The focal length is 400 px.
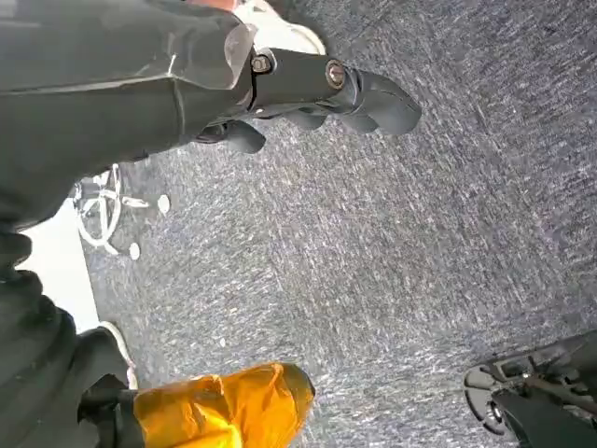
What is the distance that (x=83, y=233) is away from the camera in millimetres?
1282

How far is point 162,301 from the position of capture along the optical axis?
3.528 feet

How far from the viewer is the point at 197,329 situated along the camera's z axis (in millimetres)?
984

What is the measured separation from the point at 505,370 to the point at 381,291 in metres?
0.215

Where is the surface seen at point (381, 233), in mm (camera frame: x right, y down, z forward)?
(140, 16, 664)

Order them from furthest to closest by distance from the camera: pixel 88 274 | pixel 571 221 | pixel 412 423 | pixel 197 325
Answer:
pixel 88 274 → pixel 197 325 → pixel 412 423 → pixel 571 221

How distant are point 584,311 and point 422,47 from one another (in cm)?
43.8

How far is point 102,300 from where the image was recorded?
50.73 inches

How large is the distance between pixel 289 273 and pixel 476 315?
1.168 ft

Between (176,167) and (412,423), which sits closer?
(412,423)

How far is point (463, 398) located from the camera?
1.915 ft

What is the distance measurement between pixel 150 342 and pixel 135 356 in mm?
99

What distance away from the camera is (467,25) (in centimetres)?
56.8

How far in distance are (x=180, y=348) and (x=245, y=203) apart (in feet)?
1.451

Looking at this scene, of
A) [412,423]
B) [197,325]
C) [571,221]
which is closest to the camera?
[571,221]

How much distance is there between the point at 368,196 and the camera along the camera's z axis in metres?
0.678

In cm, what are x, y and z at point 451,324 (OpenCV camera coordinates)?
(23.1, 15.1, 59.2)

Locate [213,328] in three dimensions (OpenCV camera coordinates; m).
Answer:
(-0.200, 0.245, 0.946)

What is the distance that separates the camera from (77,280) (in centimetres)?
132.5

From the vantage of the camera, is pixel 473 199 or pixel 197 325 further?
pixel 197 325

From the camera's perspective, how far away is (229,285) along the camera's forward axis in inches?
35.57

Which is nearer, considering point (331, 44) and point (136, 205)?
point (331, 44)

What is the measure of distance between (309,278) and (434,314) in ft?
0.806
